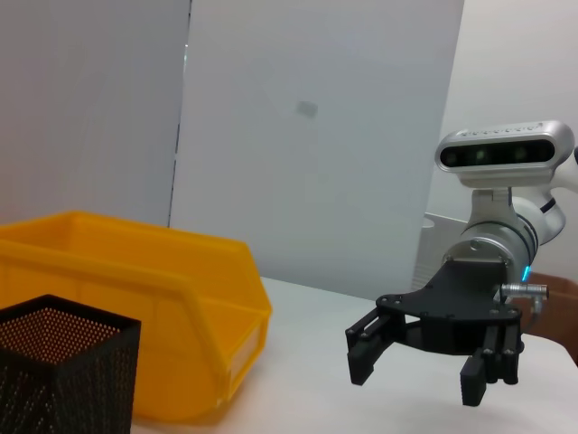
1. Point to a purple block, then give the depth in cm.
Purple block not visible.
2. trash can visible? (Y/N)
Y.
